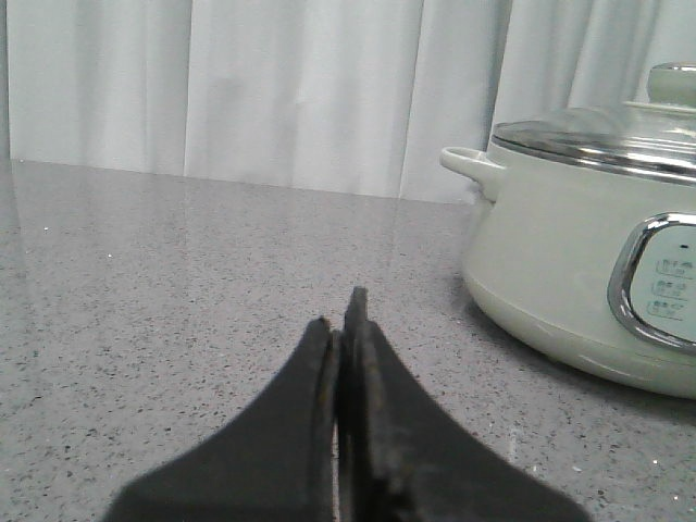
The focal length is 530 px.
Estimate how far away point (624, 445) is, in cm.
27.5
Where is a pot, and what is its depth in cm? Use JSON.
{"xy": [581, 256], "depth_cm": 30.3}
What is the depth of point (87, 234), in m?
0.508
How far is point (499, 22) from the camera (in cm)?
71.2
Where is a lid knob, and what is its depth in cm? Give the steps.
Pixel: (670, 81)
Edges: (671, 63), (671, 103)
Span in the image = 103 - 63 = 40 px
Real span: about 2.6 cm
Depth = focal length * real span / span in the image = 530 * 2.6 / 40 = 34.5 cm
